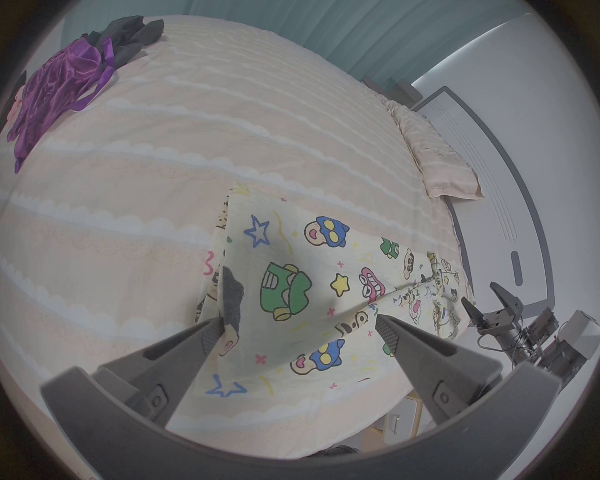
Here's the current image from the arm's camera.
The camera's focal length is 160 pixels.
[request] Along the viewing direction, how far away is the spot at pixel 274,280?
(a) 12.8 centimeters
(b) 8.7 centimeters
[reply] (a)
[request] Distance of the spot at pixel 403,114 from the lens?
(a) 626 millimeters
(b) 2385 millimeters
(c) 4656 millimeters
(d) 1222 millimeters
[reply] (a)
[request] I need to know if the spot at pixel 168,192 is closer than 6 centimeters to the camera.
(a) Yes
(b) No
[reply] (b)
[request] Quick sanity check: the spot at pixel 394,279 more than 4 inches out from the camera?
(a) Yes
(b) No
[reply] (a)
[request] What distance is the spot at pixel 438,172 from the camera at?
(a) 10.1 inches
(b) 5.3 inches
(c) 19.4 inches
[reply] (c)
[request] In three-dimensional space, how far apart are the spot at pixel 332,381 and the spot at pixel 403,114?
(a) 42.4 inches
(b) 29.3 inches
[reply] (a)
